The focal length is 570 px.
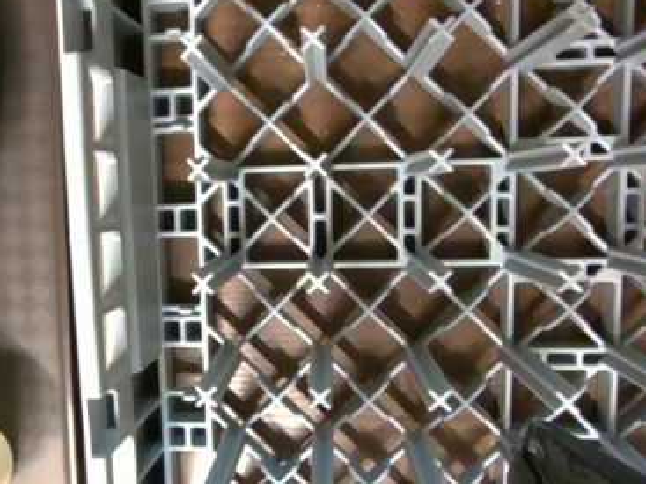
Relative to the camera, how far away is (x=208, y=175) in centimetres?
30.4

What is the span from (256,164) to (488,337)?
0.167 metres

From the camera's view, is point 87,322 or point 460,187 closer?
point 87,322

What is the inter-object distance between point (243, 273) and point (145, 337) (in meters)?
0.068

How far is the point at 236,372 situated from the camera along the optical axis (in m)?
0.335

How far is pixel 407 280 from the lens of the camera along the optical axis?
0.342 m

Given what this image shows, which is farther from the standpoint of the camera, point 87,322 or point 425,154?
point 425,154

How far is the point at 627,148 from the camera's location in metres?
0.324

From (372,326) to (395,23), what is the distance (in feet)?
0.563

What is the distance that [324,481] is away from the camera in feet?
1.113

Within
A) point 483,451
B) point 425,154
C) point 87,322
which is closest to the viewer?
point 87,322

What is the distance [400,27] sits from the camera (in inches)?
12.86

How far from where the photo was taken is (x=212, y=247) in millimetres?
334

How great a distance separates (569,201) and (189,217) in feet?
0.696

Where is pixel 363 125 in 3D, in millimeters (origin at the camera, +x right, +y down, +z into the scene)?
(21, -65, 331)

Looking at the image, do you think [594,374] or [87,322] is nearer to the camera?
[87,322]

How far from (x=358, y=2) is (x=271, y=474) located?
282 mm

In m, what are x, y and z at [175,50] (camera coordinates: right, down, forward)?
(-0.087, -0.112, 0.329)

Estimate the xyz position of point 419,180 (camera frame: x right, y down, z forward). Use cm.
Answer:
(5.2, -3.4, 32.8)

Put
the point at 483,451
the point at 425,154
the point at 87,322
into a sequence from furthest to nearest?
1. the point at 483,451
2. the point at 425,154
3. the point at 87,322

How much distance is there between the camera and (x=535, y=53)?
0.310 m

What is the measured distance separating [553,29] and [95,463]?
309mm

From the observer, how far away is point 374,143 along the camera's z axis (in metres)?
0.332
